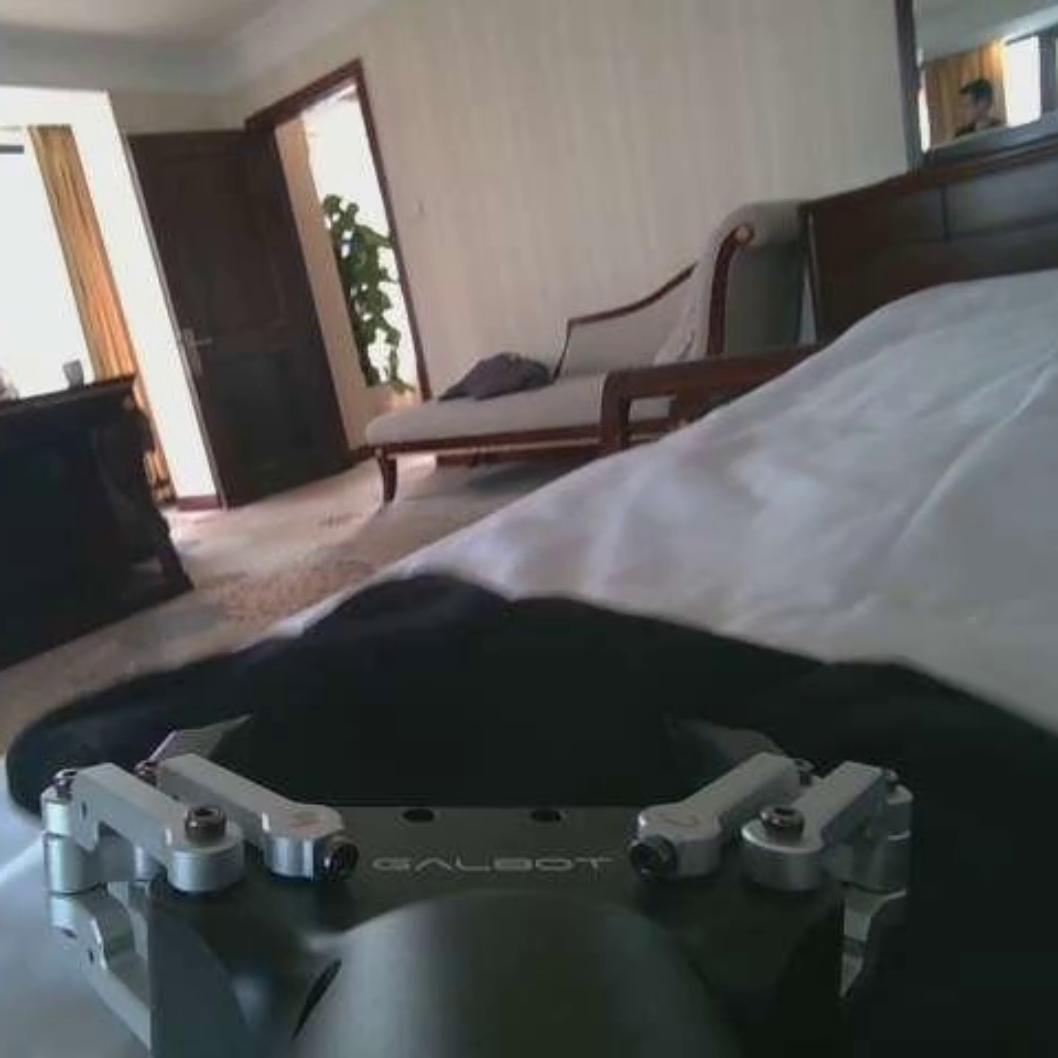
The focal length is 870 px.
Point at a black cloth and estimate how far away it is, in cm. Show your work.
Location: (505, 373)
Opposite edges: (454, 384), (543, 365)
Apparent span = sqrt((543 - 454)^2 + (384 - 365)^2) = 91 px
True span: about 42.0 cm
Depth = focal length * true span / apparent span = 870 * 42.0 / 91 = 401.5 cm
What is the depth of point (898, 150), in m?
2.930
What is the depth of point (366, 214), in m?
4.932
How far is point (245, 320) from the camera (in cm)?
476.3
